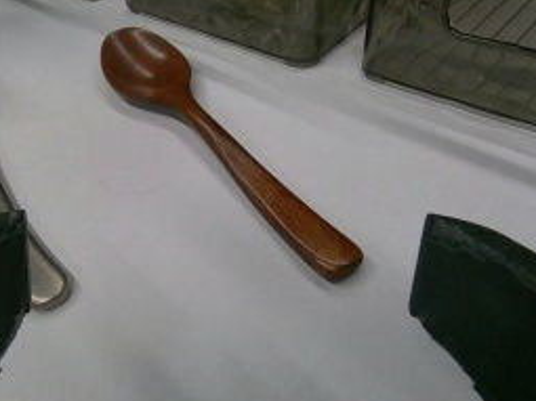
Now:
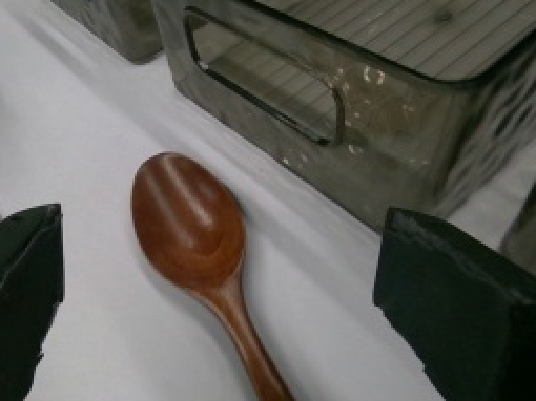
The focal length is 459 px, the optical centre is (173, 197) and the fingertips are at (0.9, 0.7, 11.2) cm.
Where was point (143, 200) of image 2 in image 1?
[110, 58]
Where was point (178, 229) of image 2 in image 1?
[139, 68]
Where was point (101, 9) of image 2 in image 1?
out of view
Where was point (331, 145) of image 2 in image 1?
out of view
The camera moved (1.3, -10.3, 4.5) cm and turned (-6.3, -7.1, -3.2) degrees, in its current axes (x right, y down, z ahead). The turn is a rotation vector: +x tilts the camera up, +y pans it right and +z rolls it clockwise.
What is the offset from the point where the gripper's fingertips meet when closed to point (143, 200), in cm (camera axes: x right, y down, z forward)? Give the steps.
In image 1: (110, 58)
Lens distortion: small
Without the rotation = (110, 58) rotated by (6.3, 7.1, 3.2) degrees = (175, 0)
Parallax in y = 0 − 200 = -200 px
Pixels from centre = 0 − 197 = -197 px
Depth = (focal length × move down − pixels from centre × move ahead) ÷ parallax = (459 × (-10.3) − (-197) × 4.5) ÷ (-200) = (-4727.7 − (-886.5)) ÷ (-200) = -3841.2 ÷ (-200) = 19.2 cm
Right of the camera = (x − centre x) × depth ÷ focal length = (143 − 173) × 19.2 ÷ 459 = -1.3 cm
Down from the camera = (y − centre y) × depth ÷ focal length = (200 − 197) × 19.2 ÷ 459 = 0.1 cm
Offset = (right, down, depth) − fingertips = (-1.3, 0.1, 19.2) − (0.9, 0.7, 11.2) = (-2.2, -0.6, 8.0) cm
If I closed now, would that point be between the fingertips? no
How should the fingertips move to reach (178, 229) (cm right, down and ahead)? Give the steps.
In image 1: (139, 68)
Lens distortion: small
Without the rotation = (139, 68) rotated by (6.3, 7.1, 3.2) degrees = (205, 11)
Parallax in y = 11 − 229 = -218 px
Pixels from centre = 11 − 197 = -186 px
Depth = (focal length × move down − pixels from centre × move ahead) ÷ parallax = (459 × (-10.3) − (-186) × 4.5) ÷ (-218) = (-4727.7 − (-837)) ÷ (-218) = -3890.7 ÷ (-218) = 17.8 cm
Right of the camera = (x − centre x) × depth ÷ focal length = (178 − 173) × 17.8 ÷ 459 = 0.2 cm
Down from the camera = (y − centre y) × depth ÷ focal length = (229 − 197) × 17.8 ÷ 459 = 1.2 cm
Offset = (right, down, depth) − fingertips = (0.2, 1.2, 17.8) − (0.9, 0.7, 11.2) = (-0.7, 0.5, 6.6) cm
If I closed now, would that point be between the fingertips? no
